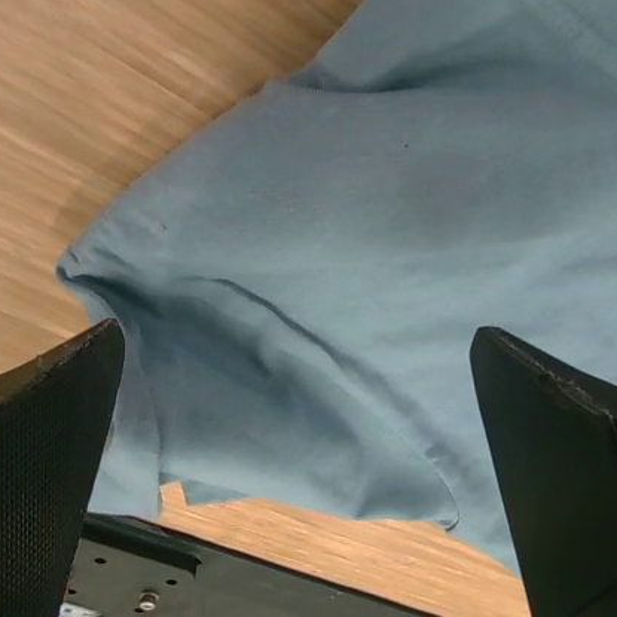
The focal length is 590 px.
- the cloth located at <537, 141> lateral displacement relative to the gripper (centimeters; count right as positive): 6.8
- end effector advance needed to reach the cloth located at <537, 141> (centimeters): 5.2
